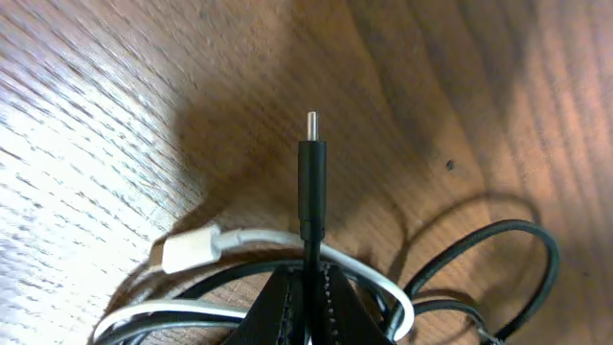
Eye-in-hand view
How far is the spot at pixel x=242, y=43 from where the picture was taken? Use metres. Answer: about 0.083 metres
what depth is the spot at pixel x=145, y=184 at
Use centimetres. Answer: about 8.9 centimetres
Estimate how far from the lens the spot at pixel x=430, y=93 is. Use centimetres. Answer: about 10.5 centimetres
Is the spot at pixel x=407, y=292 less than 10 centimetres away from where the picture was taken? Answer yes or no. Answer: no
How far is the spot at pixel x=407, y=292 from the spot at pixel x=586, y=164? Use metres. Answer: about 0.102 metres
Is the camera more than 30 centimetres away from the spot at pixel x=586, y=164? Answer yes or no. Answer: no
